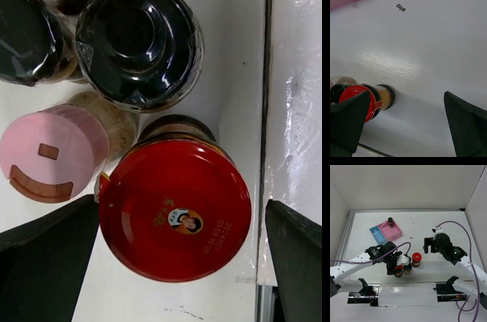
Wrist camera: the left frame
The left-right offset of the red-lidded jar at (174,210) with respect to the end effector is two millimetres left.
